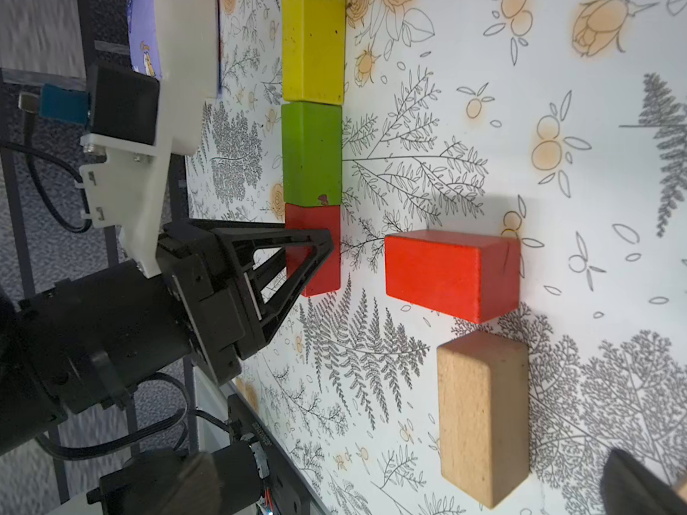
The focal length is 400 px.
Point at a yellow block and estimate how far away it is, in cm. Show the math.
Pixel: (313, 10)
Opposite edges: (282, 45), (344, 45)
Size in the image = 344 - 282 = 62 px
True size ≈ 3.8 cm
Distance from the camera = focal length × true size / size in the image = 400 × 3.8 / 62 = 24.5 cm
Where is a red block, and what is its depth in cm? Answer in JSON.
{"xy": [451, 271], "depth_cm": 16.4}
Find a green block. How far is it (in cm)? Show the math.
Pixel: (310, 122)
Opposite edges: (282, 154), (341, 153)
Size in the image = √((341 - 282)² + (154 - 153)²) = 59 px
True size ≈ 3.8 cm
Distance from the camera = focal length × true size / size in the image = 400 × 3.8 / 59 = 25.8 cm
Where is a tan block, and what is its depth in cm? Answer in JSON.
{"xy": [482, 363], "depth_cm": 15.8}
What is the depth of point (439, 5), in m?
0.191
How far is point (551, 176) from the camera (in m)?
0.158
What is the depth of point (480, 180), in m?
0.184
